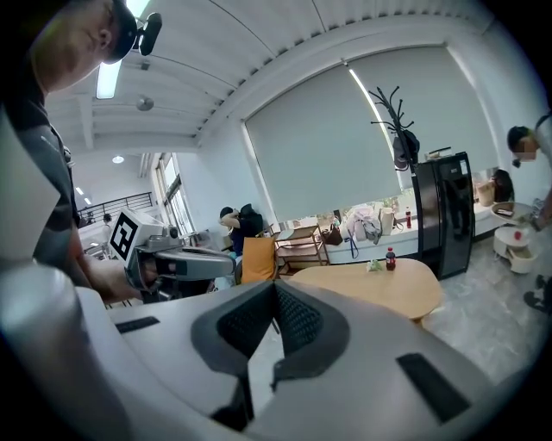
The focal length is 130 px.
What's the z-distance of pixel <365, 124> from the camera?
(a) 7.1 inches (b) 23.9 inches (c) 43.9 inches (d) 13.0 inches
c
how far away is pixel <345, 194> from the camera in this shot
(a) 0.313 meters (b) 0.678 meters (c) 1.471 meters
c
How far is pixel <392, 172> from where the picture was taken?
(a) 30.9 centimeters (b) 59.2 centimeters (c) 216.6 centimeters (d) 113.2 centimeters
d
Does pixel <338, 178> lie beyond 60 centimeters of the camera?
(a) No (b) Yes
b
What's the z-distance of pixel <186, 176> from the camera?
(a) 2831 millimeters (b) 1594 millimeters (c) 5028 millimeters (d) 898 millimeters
a
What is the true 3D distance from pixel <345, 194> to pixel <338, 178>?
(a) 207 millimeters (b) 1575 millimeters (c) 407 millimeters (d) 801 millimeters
a
